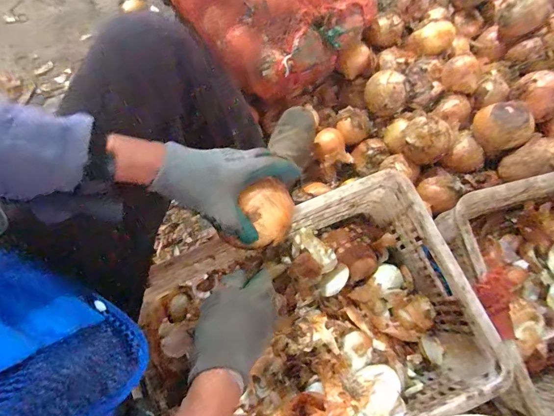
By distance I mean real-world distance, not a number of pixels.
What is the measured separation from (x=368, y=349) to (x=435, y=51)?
25.34 inches

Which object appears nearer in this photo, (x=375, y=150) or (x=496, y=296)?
(x=496, y=296)

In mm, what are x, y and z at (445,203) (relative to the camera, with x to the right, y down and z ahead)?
(335, -8, 693)

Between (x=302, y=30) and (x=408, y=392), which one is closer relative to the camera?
(x=408, y=392)

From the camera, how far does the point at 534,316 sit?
0.66 m

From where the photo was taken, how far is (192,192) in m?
0.42

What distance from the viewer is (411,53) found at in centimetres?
79.8

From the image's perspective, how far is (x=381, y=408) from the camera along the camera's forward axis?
18.99 inches

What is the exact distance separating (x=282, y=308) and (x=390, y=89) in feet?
1.68

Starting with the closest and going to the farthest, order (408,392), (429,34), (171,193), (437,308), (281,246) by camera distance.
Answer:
(171,193) < (408,392) < (437,308) < (281,246) < (429,34)

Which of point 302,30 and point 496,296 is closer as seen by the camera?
point 496,296

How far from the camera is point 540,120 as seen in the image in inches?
28.41

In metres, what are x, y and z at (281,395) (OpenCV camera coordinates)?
(0.006, 0.274, 0.511)

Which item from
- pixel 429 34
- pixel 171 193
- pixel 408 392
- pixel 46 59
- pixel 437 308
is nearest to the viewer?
pixel 171 193

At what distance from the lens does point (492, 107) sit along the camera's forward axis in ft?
2.25

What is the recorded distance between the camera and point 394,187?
0.59 metres

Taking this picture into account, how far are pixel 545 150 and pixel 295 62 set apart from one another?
0.50 metres

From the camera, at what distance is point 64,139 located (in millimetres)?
350

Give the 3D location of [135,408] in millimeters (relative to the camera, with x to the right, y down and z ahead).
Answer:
(-137, 194, 338)

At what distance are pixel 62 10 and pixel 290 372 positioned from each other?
1228mm

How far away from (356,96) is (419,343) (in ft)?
1.88

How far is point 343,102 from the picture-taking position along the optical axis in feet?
2.90

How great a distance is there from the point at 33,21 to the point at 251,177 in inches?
42.91
